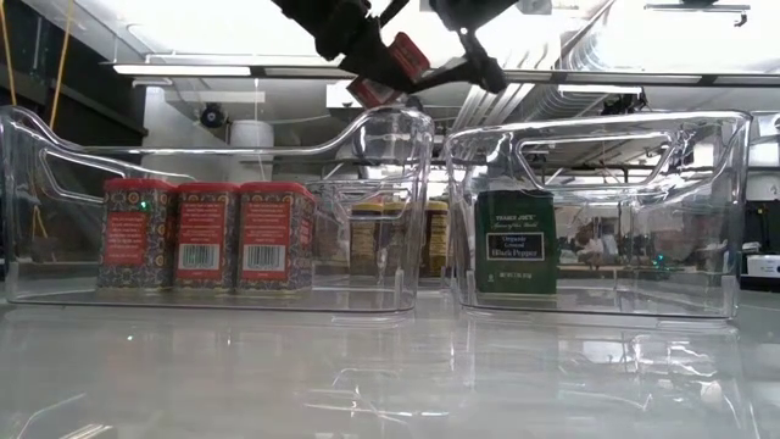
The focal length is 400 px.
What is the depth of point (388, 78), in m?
0.40
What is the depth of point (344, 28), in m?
0.34
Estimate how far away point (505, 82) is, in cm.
42.2
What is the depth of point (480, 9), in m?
0.39
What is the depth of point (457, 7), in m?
0.41
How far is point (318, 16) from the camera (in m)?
0.39
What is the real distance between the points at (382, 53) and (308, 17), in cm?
8.1
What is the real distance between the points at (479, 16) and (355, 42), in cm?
12.9
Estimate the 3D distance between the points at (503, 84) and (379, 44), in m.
0.14
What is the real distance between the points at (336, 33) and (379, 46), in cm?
6.0
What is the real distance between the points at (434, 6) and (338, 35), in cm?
19.6
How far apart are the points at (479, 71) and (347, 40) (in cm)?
16.4
